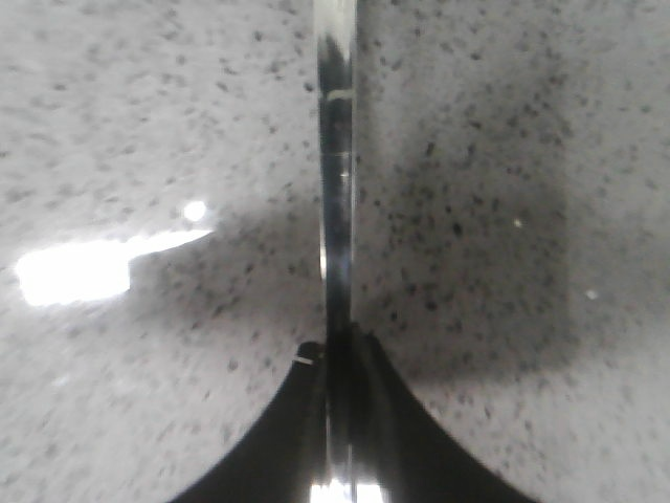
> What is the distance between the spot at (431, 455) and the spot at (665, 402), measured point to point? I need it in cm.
10.3 cm
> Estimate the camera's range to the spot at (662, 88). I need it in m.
0.117 m
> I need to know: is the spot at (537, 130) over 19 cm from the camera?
Nope
